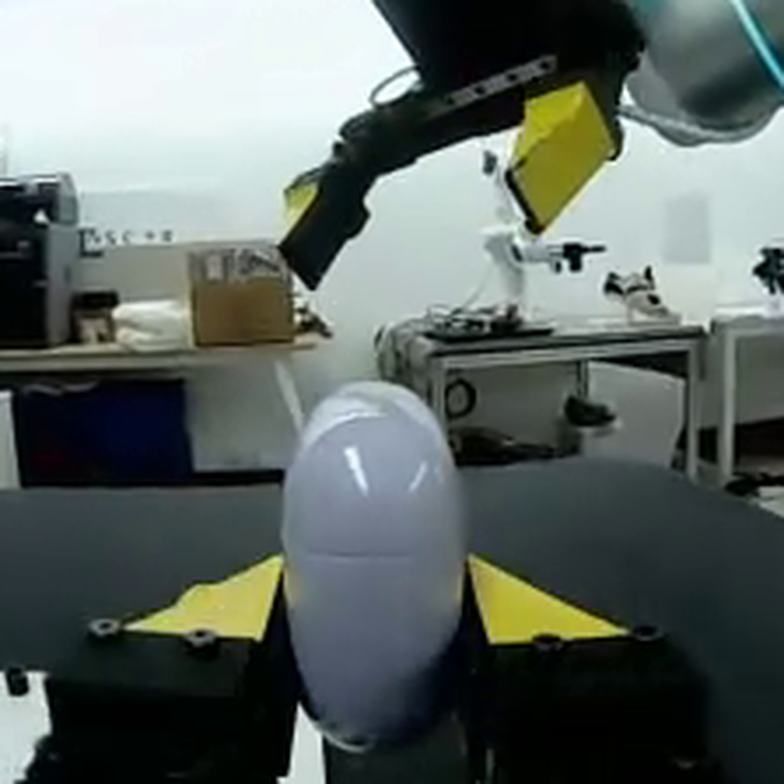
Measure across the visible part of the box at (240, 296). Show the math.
Real span ≈ 34.1 cm
Edge pixels: (236, 242), (244, 344)
Apparent span = √((244 − 236)² + (344 − 242)²) = 102 px
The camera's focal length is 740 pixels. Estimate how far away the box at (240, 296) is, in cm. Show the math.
Depth = focal length × real span ÷ apparent span = 740 × 34.1 ÷ 102 = 247.4 cm
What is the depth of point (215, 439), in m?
3.007
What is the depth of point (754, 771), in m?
0.211
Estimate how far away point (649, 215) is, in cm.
316.8
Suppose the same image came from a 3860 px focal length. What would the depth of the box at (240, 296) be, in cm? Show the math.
Depth = focal length × real span ÷ apparent span = 3860 × 34.1 ÷ 102 = 1290.5 cm
